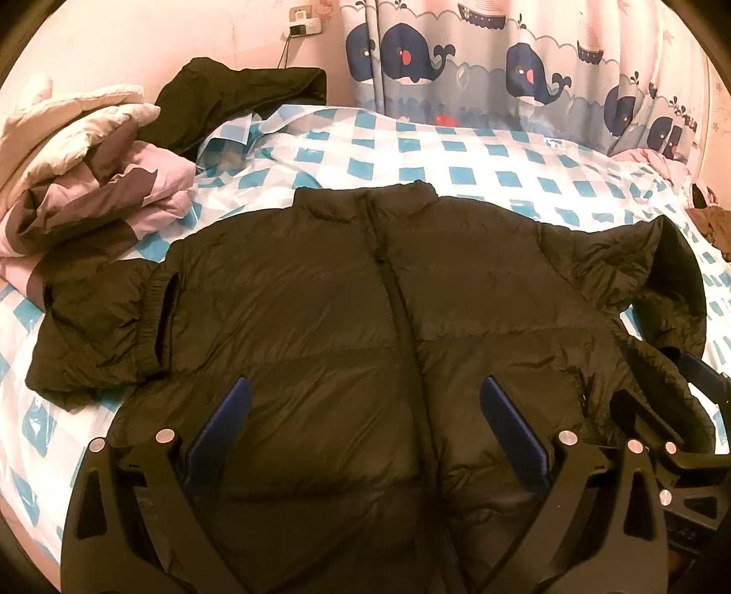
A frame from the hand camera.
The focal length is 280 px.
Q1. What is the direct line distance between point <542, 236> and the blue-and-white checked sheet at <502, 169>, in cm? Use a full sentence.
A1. distance from point <542, 236> to the blue-and-white checked sheet at <502, 169> is roughly 32 cm

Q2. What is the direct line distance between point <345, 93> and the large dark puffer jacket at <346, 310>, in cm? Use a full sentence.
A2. distance from point <345, 93> to the large dark puffer jacket at <346, 310> is roughly 89 cm

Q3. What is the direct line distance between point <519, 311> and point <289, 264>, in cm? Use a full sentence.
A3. distance from point <519, 311> to point <289, 264> is roughly 25 cm

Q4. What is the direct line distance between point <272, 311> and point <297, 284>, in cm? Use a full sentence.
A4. distance from point <272, 311> to point <297, 284> is roughly 4 cm

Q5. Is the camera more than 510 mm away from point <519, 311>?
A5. no

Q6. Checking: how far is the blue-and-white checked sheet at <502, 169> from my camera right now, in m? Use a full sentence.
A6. Relative to the camera, the blue-and-white checked sheet at <502, 169> sits at a depth of 0.59 m.

